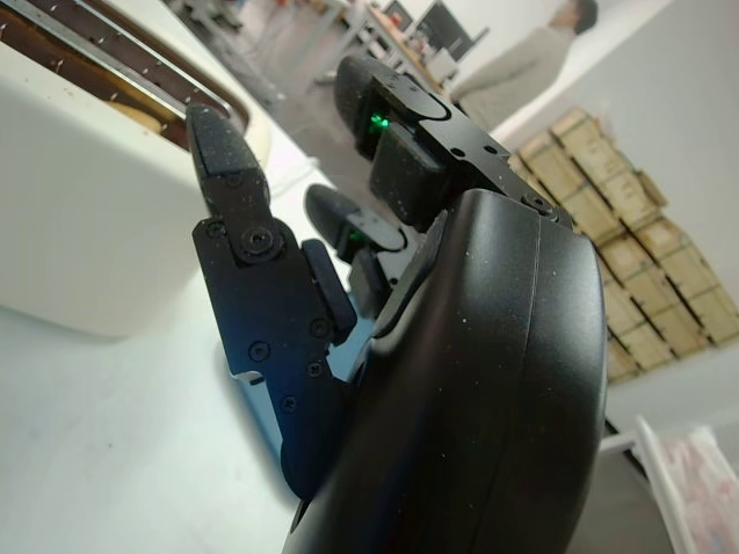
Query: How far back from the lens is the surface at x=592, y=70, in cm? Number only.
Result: 228.4
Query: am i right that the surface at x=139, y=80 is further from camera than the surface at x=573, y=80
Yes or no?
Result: No
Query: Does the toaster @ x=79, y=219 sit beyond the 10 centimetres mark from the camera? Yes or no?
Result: Yes
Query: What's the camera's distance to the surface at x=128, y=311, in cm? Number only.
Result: 21.4
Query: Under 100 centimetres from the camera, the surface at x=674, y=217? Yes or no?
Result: No
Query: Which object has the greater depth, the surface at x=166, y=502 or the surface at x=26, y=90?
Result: surface at x=166, y=502
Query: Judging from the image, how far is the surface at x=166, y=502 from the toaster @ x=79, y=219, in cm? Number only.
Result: 17.6
